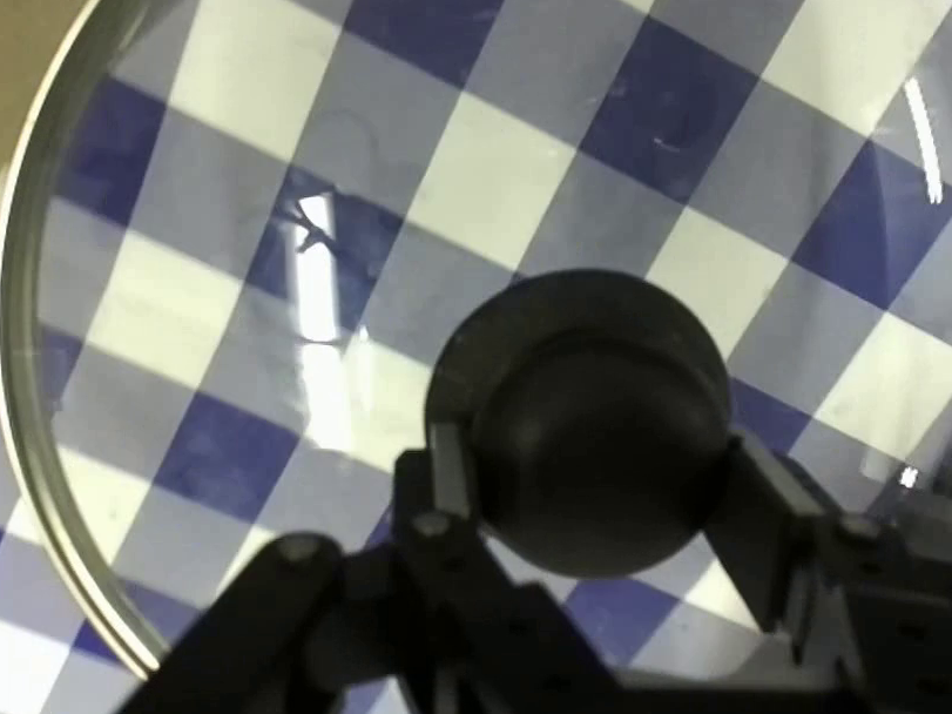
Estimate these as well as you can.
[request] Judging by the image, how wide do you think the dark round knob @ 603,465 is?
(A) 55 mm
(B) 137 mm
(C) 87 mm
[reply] (A) 55 mm
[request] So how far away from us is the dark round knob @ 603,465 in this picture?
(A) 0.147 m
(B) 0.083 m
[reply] (A) 0.147 m
